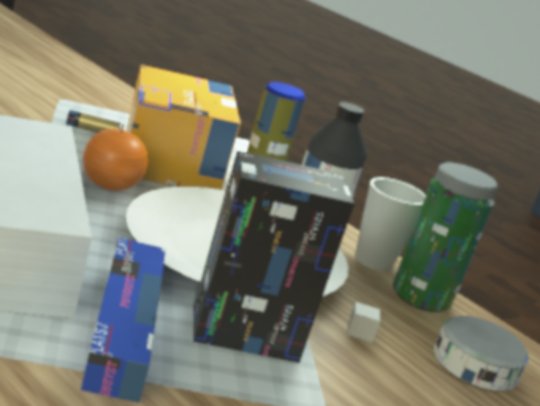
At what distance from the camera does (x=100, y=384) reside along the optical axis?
2.255 ft

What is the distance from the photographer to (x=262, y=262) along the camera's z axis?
769 millimetres

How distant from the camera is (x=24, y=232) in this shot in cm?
72.8

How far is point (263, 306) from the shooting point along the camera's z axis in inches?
30.98

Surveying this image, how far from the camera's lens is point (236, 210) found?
747 millimetres

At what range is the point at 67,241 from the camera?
74.2 centimetres

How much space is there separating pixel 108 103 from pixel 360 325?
60.2 cm

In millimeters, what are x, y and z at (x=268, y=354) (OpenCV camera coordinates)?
(-2, 135, 807)

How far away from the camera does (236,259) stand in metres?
0.766

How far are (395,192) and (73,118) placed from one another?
431mm

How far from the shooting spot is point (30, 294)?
75.4 cm

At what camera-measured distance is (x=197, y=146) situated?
3.551ft

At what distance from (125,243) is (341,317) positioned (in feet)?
0.760

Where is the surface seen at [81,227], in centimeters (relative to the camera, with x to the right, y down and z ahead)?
(-15.9, 2.1, 75.6)

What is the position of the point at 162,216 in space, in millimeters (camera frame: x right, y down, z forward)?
(-119, 15, 990)
